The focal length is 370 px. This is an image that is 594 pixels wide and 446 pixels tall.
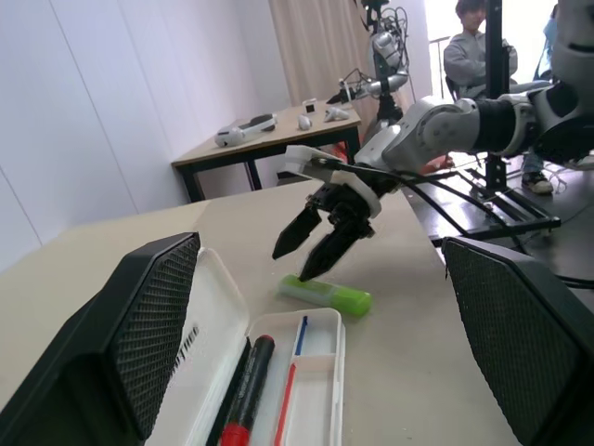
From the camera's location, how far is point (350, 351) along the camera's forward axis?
0.289 meters

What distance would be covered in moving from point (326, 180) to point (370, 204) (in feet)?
0.158

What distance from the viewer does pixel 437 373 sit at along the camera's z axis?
24.8 centimetres

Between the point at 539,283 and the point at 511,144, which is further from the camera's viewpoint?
the point at 511,144

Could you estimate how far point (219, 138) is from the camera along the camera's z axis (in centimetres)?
126.6

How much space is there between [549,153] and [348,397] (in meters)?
0.310

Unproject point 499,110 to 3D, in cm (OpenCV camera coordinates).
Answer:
(20.0, -11.5, 35.9)

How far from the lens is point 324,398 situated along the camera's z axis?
9.94 inches

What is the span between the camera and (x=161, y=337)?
0.249ft

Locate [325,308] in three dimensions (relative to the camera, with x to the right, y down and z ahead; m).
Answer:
(0.025, 0.074, 0.327)

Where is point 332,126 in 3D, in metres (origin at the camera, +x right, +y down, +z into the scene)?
(0.111, -0.311, 1.150)

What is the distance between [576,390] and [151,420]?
0.248ft

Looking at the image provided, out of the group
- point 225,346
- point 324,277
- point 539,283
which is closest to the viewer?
point 539,283

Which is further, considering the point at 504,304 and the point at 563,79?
the point at 563,79

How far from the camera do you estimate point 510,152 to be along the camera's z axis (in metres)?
0.374

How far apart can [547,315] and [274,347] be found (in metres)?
0.267

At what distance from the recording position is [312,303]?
361 millimetres

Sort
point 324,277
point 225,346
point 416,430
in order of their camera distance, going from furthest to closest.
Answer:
point 324,277, point 225,346, point 416,430

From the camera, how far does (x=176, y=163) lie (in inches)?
48.83

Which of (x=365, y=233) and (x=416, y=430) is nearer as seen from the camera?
(x=416, y=430)

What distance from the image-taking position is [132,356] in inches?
2.52

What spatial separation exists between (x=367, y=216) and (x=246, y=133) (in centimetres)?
100.3

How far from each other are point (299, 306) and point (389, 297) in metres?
0.088
